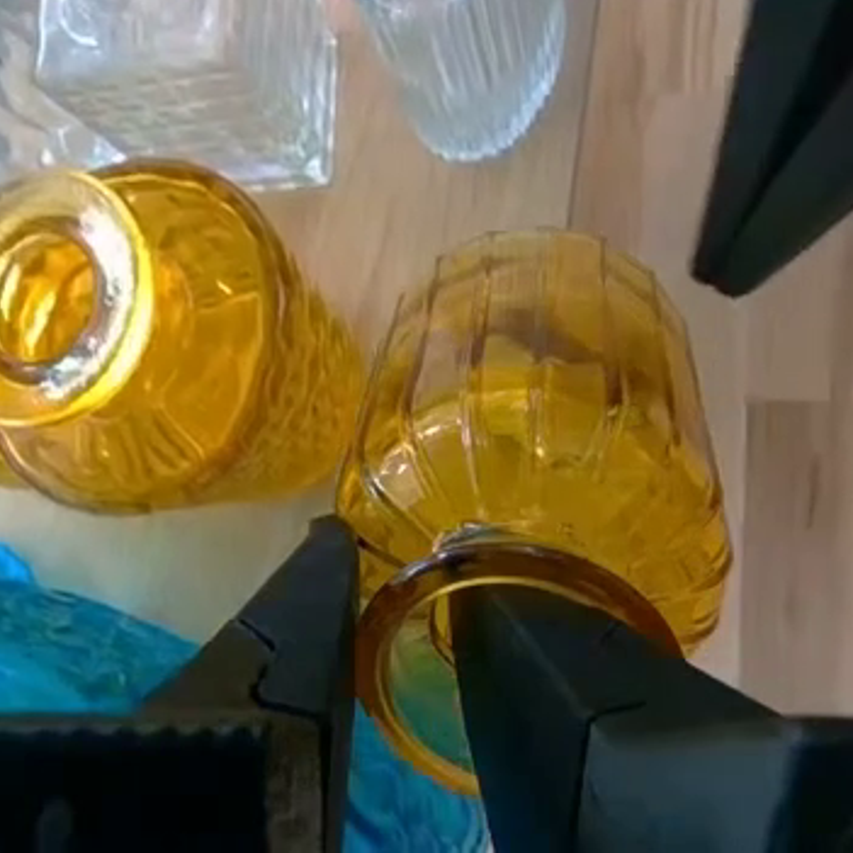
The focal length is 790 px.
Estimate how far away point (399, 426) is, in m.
0.104
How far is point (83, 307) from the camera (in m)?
0.135
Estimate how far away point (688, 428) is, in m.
0.105
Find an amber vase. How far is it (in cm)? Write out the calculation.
Location: (526, 477)
Edges: (353, 526), (718, 487)
Size in the image = √((718 - 353)² + (526 - 487)²) = 367 px
Real size ≈ 4.8 cm
Distance from the camera = focal length · real size / size in the image = 790 · 4.8 / 367 = 10.3 cm
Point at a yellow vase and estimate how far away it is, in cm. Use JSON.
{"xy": [149, 353], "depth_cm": 13.7}
